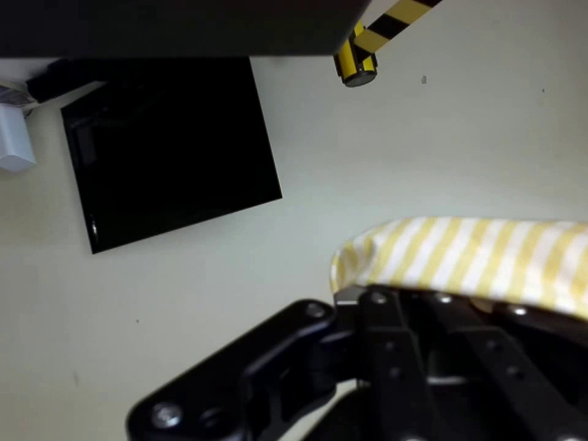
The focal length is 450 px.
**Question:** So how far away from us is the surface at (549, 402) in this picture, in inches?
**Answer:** Its depth is about 3.0 in.

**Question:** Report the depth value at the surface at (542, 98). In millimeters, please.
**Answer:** That's 1397 mm.

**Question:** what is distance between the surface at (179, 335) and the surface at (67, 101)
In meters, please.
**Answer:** Around 0.905 m.

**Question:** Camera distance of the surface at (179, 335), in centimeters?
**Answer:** Maybe 155.1 cm.

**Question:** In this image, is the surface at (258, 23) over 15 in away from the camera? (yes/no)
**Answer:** No

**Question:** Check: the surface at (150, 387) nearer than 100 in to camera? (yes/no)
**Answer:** Yes

